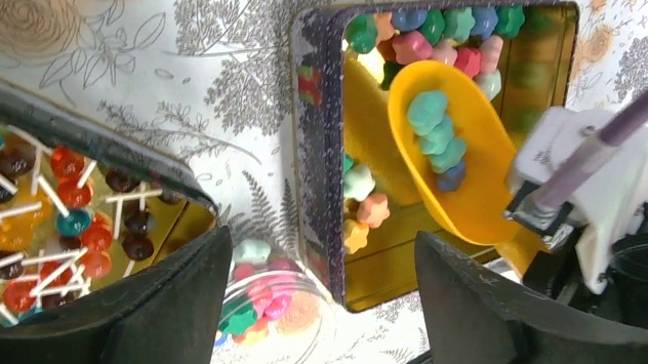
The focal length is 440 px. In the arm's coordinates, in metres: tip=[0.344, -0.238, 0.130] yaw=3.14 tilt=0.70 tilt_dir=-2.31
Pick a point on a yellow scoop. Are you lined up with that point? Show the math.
Yellow scoop: pixel (464, 210)
Spot straight below the gripper: (219, 151)
Gap right in the picture ≈ 0.127 m
Gap up in the picture ≈ -0.040 m
Picture right, in the arm's axes = (cos(yaw), sin(yaw)) = (cos(3.14), sin(3.14)) = (-1.000, 0.002)
Picture up, in the arm's axes = (-sin(yaw), cos(yaw)) = (-0.002, -1.000)
Move = gap right × picture right + gap up × picture up = 0.127 × (-1.000, 0.002) + (-0.040) × (-0.002, -1.000) = (-0.127, 0.040) m
Goal = tip + move = (0.344, -0.238) + (-0.127, 0.040) = (0.217, -0.198) m
Distance to move = √((-0.127)² + 0.040²) = 0.133 m
Lined up (within 0.02 m)? 0.133 ≥ 0.02, so no
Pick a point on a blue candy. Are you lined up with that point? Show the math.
Blue candy: pixel (426, 113)
Spot straight below the gripper: (219, 151)
Gap right in the picture ≈ 0.089 m
Gap up in the picture ≈ 0.023 m
Picture right, in the arm's axes = (cos(yaw), sin(yaw)) = (cos(3.14), sin(3.14)) = (-1.000, 0.002)
Picture up, in the arm's axes = (-sin(yaw), cos(yaw)) = (-0.002, -1.000)
Move = gap right × picture right + gap up × picture up = 0.089 × (-1.000, 0.002) + 0.023 × (-0.002, -1.000) = (-0.089, -0.023) m
Goal = tip + move = (0.344, -0.238) + (-0.089, -0.023) = (0.255, -0.261) m
Distance to move = √((-0.089)² + (-0.023)²) = 0.092 m
Lined up (within 0.02 m)? 0.092 ≥ 0.02, so no
